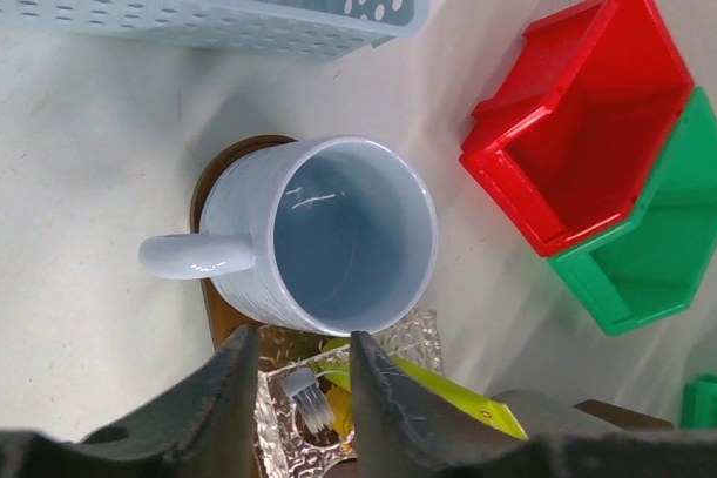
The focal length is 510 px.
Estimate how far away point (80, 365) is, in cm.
28.4
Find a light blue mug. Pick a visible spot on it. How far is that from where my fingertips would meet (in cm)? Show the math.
Where the fingertips would meet: pixel (303, 347), depth ≈ 14.9 cm
Light blue mug: pixel (313, 246), depth ≈ 31.2 cm
Forward = object depth - fingertip depth = 31.2 - 14.9 = 16.3 cm
Right of the fingertips ≈ 0.5 cm
Down from the fingertips ≈ -4.2 cm
Distance = sqrt(forward^2 + right^2 + down^2) = sqrt(16.3^2 + 0.5^2 + (-4.2)^2) = 16.8 cm
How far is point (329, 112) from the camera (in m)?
0.348
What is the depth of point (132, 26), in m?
0.257
